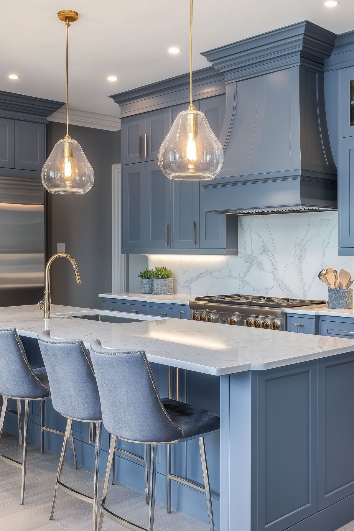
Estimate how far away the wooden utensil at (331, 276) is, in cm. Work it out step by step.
Edge pixels: (331, 267), (331, 288)
True size ≈ 15.3 cm
Apparent size = 288 - 267 = 21 px
Focal length ≈ 540 px
Depth = focal length * true size / apparent size = 540 * 15.3 / 21 = 393.4 cm
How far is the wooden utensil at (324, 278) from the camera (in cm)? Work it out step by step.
Edge pixels: (326, 268), (328, 287)
True size ≈ 14.0 cm
Apparent size = sqrt((328 - 326)^2 + (287 - 268)^2) = 19 px
Depth = focal length * true size / apparent size = 540 * 14.0 / 19 = 397.9 cm
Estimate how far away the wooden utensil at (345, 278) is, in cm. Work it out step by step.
Edge pixels: (343, 269), (346, 288)
True size ≈ 14.3 cm
Apparent size = sqrt((346 - 343)^2 + (288 - 269)^2) = 19 px
Depth = focal length * true size / apparent size = 540 * 14.3 / 19 = 406.4 cm
